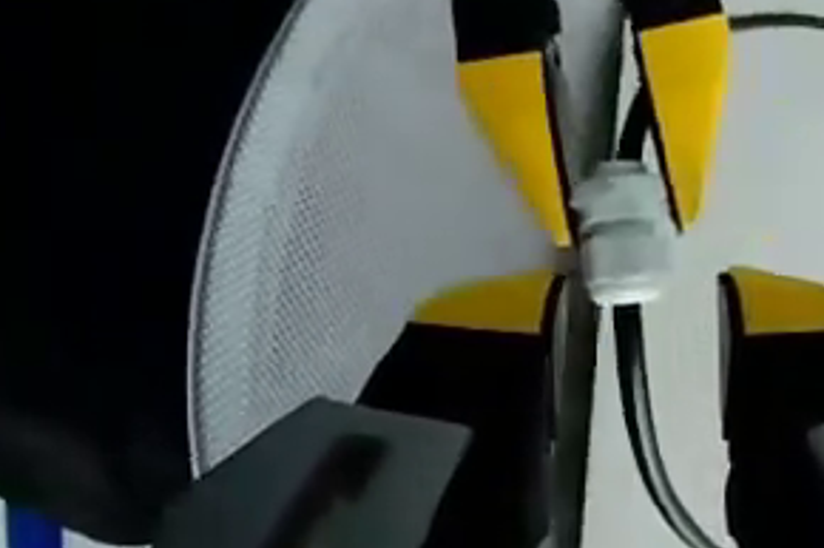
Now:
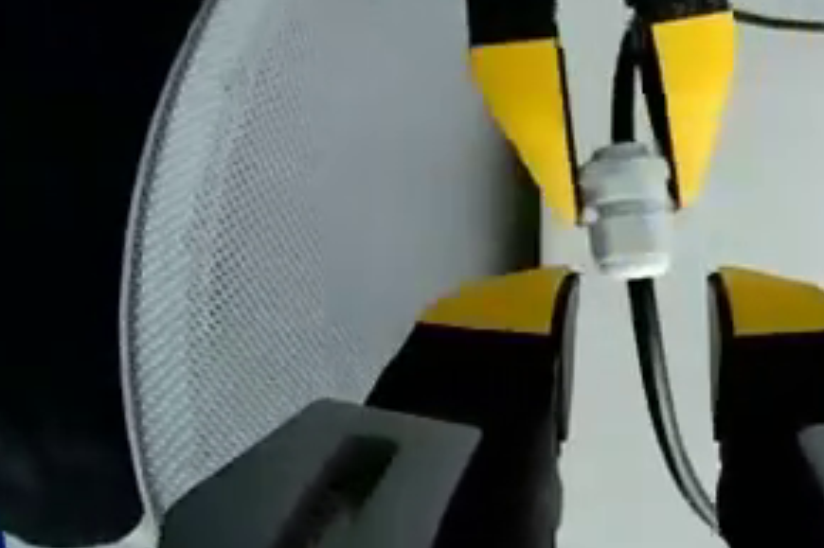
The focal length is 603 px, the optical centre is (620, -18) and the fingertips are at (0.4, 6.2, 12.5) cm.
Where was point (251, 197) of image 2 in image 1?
[321, 209]
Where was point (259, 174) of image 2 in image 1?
[331, 186]
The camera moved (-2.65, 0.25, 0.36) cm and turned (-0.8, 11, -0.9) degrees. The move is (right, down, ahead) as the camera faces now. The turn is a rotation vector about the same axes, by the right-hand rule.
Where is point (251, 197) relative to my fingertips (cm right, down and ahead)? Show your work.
Same point in image 1: (321, 209)
Lens distortion: too large to triangulate
Estimated depth ≈ 20.5 cm
Right of the camera ≈ -15.3 cm
Down from the camera ≈ 8.9 cm
Offset = (right, down, depth) − fingertips = (-15.3, 8.9, 20.5) − (0.4, 6.2, 12.5) = (-15.7, 2.7, 8.0) cm
Would the fingertips close on that exact spot? no
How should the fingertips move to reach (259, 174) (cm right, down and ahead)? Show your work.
Same point in image 1: (331, 186)
Lens distortion: too large to triangulate
Estimated depth ≈ 21.3 cm
Right of the camera ≈ -15.3 cm
Down from the camera ≈ 8.1 cm
Offset = (right, down, depth) − fingertips = (-15.3, 8.1, 21.3) − (0.4, 6.2, 12.5) = (-15.7, 1.9, 8.8) cm
Would the fingertips close on that exact spot? no
